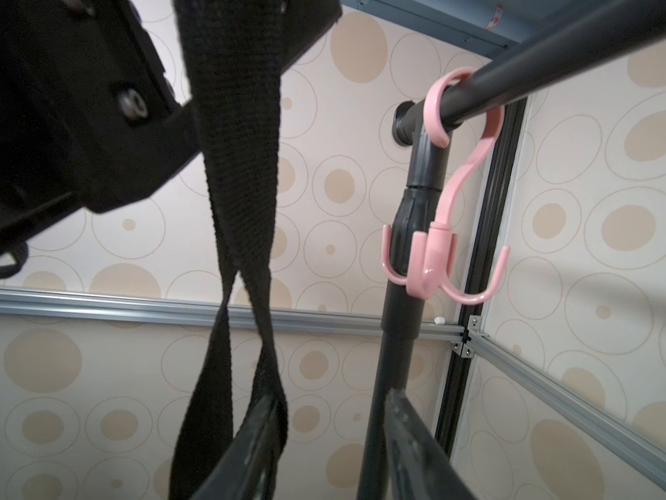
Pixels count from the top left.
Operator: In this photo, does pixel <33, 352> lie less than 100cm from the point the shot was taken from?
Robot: yep
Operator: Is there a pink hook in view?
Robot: yep
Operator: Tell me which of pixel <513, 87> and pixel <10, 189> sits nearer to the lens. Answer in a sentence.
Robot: Of pixel <10, 189> and pixel <513, 87>, the one nearer the lens is pixel <10, 189>.
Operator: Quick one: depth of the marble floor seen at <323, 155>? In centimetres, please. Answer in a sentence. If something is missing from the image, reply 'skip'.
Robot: skip
